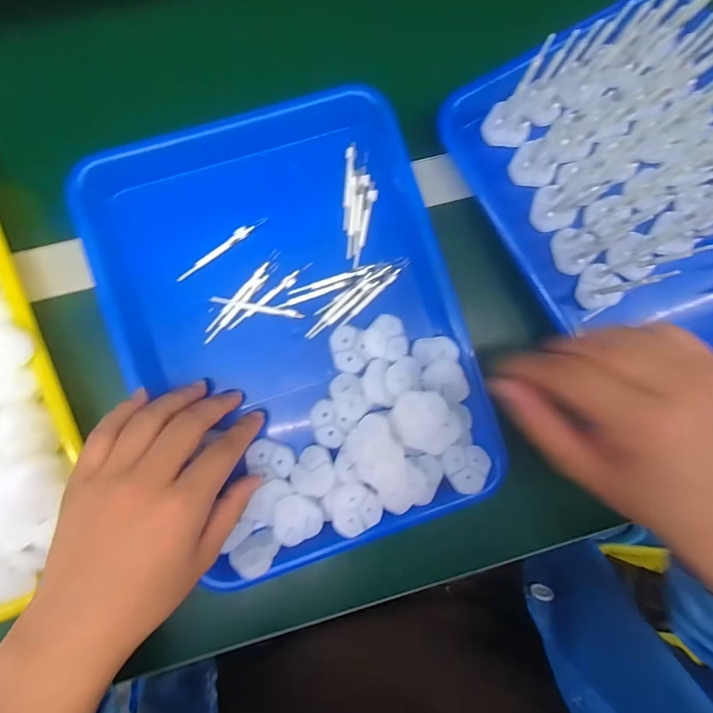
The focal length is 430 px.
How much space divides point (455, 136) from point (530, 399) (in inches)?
8.87

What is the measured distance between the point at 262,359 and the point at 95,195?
0.168m

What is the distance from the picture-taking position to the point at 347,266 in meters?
0.345

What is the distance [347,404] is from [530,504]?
0.220 metres

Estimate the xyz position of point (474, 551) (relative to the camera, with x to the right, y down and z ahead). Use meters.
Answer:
(0.119, 0.197, 0.431)

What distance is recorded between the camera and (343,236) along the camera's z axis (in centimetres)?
34.5

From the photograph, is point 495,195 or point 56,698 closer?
point 56,698

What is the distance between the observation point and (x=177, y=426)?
0.906 feet

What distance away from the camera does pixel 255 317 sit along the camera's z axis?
0.339 metres

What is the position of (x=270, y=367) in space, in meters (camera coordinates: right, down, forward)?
(-0.069, 0.009, 0.342)

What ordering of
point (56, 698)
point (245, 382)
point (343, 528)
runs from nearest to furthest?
point (56, 698), point (343, 528), point (245, 382)

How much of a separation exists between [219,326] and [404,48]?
0.657 meters

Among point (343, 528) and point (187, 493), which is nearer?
point (187, 493)

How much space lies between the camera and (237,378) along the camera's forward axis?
1.116 feet

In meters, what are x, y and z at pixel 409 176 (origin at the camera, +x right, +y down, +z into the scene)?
(0.041, -0.140, 0.332)

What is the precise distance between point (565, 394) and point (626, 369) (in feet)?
0.104

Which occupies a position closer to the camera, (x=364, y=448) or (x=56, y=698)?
(x=56, y=698)

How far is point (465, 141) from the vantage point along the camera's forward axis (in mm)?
349

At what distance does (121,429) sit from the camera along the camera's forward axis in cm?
27.1

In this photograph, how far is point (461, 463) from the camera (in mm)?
324

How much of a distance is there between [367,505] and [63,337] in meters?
0.259

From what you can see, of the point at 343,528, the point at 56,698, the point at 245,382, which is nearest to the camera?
the point at 56,698

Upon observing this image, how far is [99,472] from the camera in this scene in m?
0.255
